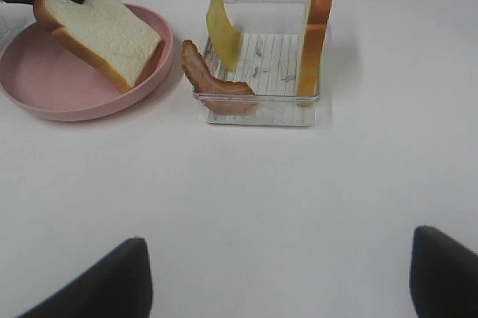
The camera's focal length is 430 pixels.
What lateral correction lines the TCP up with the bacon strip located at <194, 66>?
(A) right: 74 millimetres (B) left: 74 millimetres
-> (B) left: 74 millimetres
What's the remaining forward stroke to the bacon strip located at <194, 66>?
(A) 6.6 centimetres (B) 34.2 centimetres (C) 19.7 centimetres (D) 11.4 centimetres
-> (B) 34.2 centimetres
